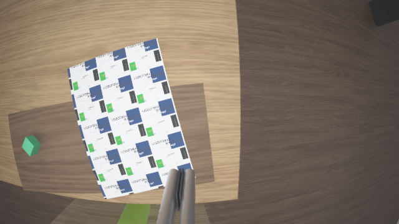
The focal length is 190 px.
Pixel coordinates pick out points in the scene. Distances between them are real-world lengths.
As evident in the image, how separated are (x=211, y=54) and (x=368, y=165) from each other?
90.48 inches

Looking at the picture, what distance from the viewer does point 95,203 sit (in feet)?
2.824

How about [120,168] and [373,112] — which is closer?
[120,168]

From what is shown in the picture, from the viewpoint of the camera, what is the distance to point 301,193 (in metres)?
1.299

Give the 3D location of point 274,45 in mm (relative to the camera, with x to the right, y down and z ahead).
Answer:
(559, -494, 1235)

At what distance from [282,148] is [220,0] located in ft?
3.863

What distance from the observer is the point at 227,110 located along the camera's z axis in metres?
0.375

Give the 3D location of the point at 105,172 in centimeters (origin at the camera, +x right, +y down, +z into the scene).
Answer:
(-19.8, 12.6, 34.2)

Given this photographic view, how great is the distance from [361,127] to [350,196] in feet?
2.494

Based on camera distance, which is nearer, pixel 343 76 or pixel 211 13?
pixel 211 13

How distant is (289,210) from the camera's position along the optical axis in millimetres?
1289

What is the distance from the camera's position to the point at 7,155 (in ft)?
0.988

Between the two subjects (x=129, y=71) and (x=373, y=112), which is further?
(x=373, y=112)

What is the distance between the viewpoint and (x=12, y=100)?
0.304m

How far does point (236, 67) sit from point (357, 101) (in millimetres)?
1795

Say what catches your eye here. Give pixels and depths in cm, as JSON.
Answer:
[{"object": "block", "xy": [31, 145], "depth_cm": 28.8}]

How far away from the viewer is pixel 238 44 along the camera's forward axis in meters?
0.376

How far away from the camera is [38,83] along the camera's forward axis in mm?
317
